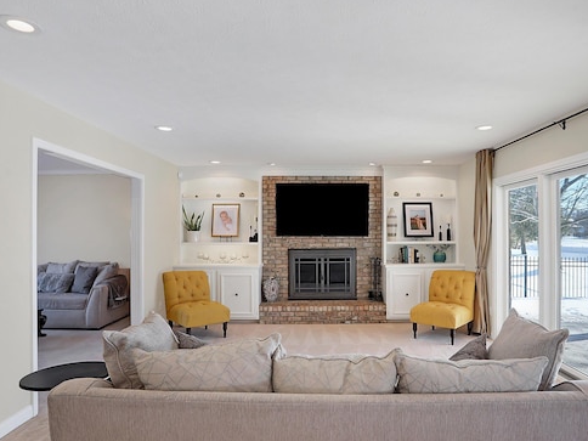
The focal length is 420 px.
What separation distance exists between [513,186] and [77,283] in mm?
6282

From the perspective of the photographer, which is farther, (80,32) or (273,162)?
(273,162)

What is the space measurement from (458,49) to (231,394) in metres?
2.19

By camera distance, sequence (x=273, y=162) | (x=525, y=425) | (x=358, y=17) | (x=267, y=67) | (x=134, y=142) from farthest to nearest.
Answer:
1. (x=273, y=162)
2. (x=134, y=142)
3. (x=267, y=67)
4. (x=358, y=17)
5. (x=525, y=425)

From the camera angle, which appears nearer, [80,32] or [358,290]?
[80,32]

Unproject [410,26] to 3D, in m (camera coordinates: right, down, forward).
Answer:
(0.59, -0.99, 2.13)

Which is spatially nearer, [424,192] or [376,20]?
[376,20]

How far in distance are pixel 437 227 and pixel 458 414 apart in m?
5.47

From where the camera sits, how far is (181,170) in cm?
683

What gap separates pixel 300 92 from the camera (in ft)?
10.4

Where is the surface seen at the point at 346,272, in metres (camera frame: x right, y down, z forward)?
(0.88, 0.86, 6.82)

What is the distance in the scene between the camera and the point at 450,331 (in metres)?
5.48

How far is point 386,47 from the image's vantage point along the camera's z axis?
2387 mm

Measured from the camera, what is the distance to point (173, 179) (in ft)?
21.7

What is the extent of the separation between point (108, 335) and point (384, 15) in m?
2.01

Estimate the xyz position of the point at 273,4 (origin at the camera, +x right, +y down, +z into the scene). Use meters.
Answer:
(-0.09, -0.99, 1.97)

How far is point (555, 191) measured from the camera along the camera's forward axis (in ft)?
13.4

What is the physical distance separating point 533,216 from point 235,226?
4.41 metres

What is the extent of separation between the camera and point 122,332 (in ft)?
6.87

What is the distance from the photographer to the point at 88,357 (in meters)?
4.78

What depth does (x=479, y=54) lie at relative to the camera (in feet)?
8.00

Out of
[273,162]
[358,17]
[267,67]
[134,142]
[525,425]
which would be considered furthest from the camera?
[273,162]

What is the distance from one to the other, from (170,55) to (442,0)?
61.3 inches
